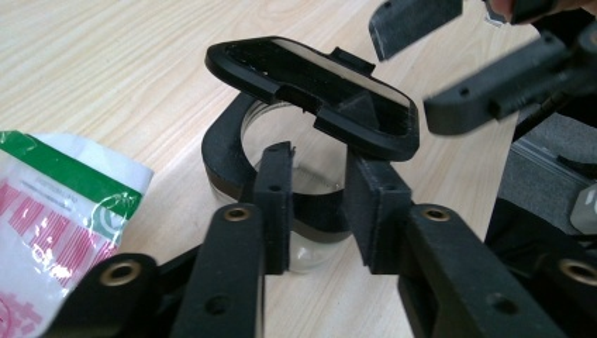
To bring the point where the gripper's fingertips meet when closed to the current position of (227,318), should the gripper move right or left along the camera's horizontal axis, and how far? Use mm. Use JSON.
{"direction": "left", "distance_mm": 21}

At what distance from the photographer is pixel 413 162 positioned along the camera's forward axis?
0.779 feet

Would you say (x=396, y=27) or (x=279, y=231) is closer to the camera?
(x=279, y=231)

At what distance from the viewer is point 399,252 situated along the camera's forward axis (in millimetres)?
80

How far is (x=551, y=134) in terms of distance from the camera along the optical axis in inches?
48.27

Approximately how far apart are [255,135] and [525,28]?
0.366 meters

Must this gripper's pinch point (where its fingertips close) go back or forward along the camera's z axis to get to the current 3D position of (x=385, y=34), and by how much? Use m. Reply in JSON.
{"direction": "forward", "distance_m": 0.022}

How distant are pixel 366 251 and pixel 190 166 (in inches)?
6.10

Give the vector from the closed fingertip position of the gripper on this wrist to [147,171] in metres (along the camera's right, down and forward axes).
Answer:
(-0.075, -0.007, 0.018)

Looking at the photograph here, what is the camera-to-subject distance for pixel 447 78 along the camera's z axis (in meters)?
0.296

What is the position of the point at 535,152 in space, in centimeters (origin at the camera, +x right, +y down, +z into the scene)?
(90.8, -6.3, 116.0)

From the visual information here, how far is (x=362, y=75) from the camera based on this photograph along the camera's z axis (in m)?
0.147

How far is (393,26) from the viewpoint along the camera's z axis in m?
0.134

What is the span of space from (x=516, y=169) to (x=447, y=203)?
1113 millimetres

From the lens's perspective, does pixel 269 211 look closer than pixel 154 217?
Yes

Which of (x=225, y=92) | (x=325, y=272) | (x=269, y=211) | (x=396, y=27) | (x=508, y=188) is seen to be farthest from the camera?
(x=508, y=188)

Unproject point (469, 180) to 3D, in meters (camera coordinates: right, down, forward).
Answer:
(0.133, 0.009, 0.236)

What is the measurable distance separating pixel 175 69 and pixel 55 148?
134mm

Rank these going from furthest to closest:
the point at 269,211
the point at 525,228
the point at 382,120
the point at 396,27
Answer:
the point at 525,228, the point at 396,27, the point at 382,120, the point at 269,211

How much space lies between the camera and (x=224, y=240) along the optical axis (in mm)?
66

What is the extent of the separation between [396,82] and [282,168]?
22.7cm

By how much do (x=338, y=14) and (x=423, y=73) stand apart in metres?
0.110

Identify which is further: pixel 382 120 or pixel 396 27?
pixel 396 27

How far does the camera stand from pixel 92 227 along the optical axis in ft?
0.400

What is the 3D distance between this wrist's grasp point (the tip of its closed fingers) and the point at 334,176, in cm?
10.8

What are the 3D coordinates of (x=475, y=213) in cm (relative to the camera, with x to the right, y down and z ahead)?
(12.9, 3.2, 22.3)

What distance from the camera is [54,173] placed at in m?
0.130
